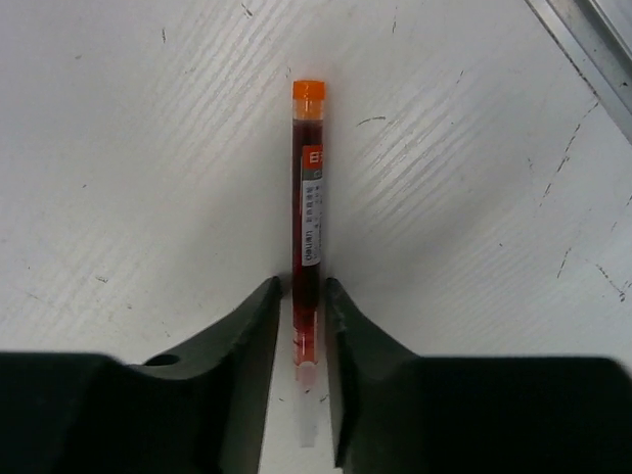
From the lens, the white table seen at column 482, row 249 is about 14.4 centimetres away.
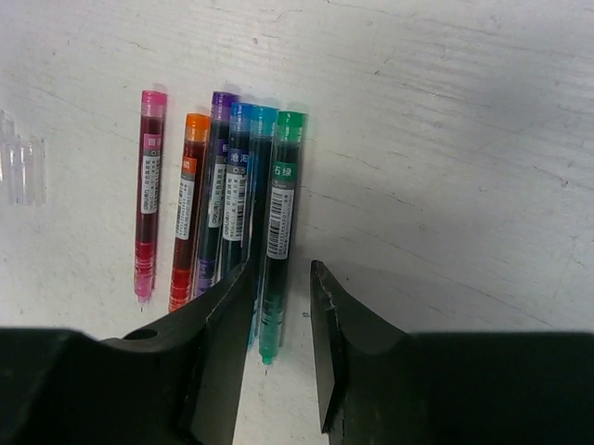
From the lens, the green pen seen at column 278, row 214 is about 14.6 centimetres away.
